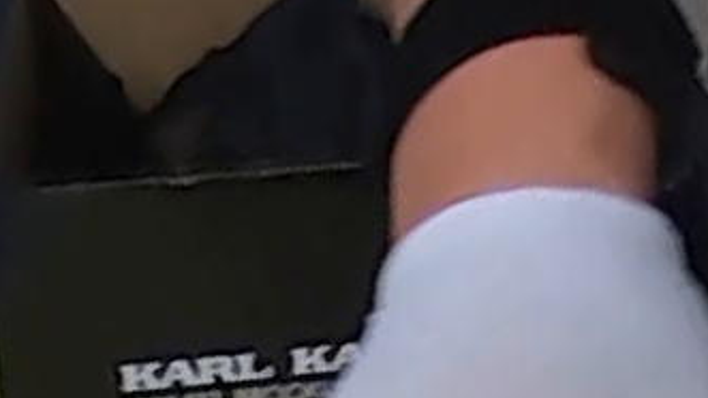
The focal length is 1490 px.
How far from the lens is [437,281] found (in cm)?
27.9

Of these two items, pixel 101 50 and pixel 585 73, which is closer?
pixel 585 73

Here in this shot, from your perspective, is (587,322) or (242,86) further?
(242,86)

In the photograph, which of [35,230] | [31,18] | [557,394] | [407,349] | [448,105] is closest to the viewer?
[557,394]

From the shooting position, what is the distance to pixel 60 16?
0.865 meters

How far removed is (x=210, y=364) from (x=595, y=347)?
1.259ft

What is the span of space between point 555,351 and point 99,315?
38.0cm

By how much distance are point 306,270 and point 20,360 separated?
0.394 feet

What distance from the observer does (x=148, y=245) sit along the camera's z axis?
0.589 meters

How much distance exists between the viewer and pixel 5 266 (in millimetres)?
586

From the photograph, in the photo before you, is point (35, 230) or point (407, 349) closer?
point (407, 349)

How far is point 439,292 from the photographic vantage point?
0.277 meters

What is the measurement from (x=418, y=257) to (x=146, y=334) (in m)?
0.339

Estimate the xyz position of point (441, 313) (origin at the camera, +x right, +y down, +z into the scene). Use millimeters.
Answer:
(16, 21, 272)

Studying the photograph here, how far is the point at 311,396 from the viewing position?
2.055ft

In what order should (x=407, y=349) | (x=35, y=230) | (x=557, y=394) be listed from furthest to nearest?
(x=35, y=230), (x=407, y=349), (x=557, y=394)

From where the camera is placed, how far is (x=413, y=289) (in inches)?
11.25

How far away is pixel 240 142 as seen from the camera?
82.6cm

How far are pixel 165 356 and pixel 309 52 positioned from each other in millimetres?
284

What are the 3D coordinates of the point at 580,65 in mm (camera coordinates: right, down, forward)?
(46, -27, 298)

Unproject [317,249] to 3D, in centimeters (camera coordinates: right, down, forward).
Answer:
(-1.4, 2.0, 60.0)

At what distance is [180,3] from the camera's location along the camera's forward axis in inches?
35.10

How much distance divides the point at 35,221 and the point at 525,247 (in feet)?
1.131
